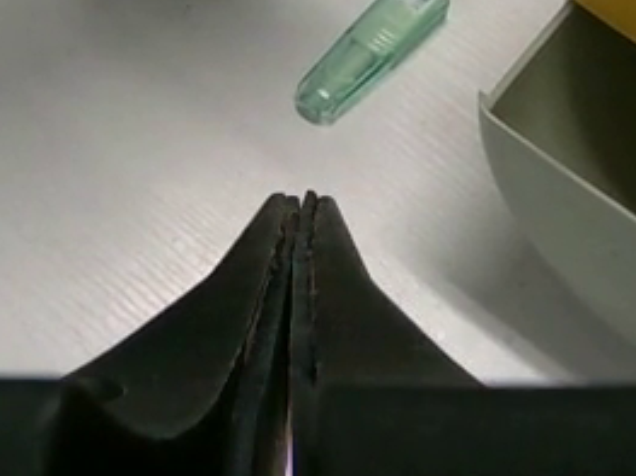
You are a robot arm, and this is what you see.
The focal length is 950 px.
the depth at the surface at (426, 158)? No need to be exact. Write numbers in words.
thirty-nine centimetres
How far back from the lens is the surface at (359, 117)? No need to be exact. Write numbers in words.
forty centimetres
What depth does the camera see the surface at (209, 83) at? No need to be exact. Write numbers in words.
forty centimetres
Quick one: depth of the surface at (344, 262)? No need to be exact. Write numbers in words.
eleven centimetres
